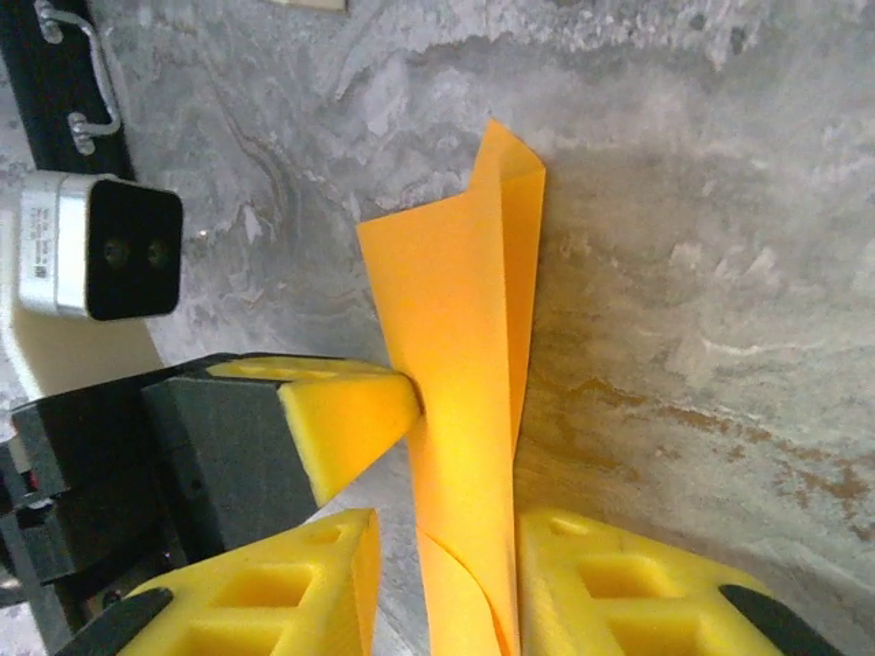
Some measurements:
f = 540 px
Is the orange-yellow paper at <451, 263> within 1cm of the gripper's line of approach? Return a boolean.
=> False
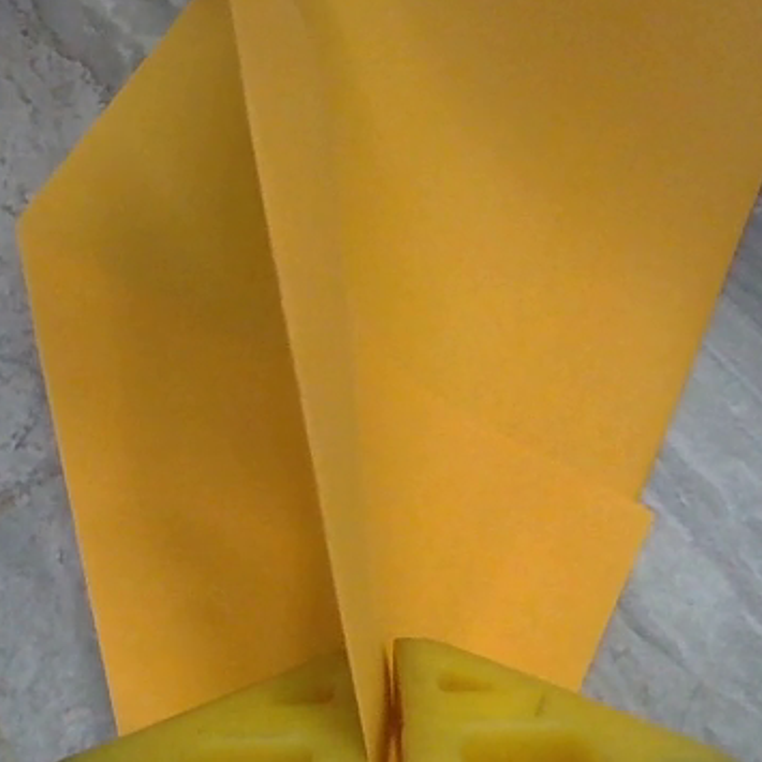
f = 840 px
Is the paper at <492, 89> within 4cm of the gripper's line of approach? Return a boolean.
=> False
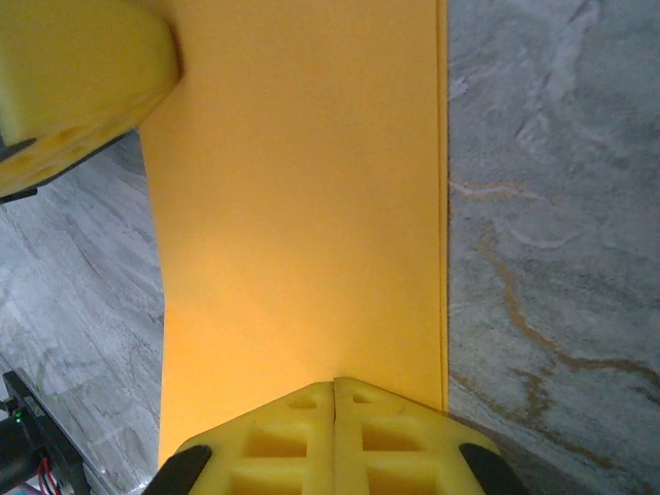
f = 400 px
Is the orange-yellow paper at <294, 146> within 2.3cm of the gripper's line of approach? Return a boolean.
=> False
